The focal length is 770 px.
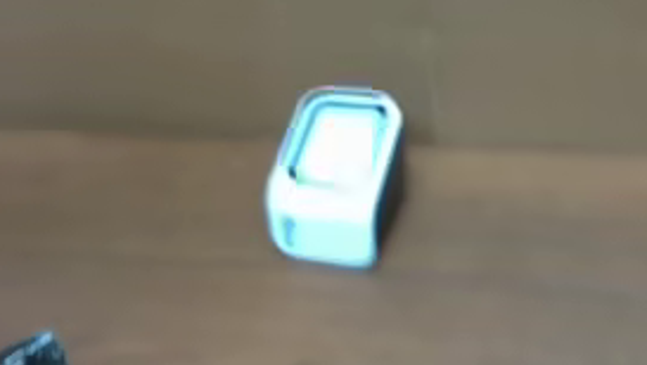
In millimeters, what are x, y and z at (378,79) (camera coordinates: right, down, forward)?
(52, -96, 712)

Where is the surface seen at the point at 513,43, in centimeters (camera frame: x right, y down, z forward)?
(16.3, -11.9, 63.9)

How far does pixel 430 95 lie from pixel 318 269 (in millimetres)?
190

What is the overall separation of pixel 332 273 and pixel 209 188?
0.586 ft

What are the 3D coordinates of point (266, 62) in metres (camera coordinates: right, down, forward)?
(-0.052, -0.115, 0.745)

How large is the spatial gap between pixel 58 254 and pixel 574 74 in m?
0.474

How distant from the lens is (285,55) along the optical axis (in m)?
0.731

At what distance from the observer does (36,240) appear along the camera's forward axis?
741 millimetres

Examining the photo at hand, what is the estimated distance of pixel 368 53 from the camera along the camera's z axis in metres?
0.697

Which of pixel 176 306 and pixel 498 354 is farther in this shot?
pixel 176 306

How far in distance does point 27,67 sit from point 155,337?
38.7 cm

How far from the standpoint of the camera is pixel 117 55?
0.804 metres

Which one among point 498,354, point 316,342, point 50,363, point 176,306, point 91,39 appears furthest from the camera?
point 91,39

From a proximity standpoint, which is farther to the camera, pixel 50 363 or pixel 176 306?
pixel 176 306

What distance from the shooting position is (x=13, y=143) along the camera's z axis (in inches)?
34.71

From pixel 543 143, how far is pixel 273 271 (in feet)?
0.876

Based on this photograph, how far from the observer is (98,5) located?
0.773 metres

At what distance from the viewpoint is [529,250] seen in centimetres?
60.5

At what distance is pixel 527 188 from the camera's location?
659 millimetres

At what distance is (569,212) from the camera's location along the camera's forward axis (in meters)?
0.625

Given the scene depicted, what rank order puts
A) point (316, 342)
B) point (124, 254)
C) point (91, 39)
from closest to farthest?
point (316, 342), point (124, 254), point (91, 39)

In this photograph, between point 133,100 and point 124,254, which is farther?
point 133,100

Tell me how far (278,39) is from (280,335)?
277mm
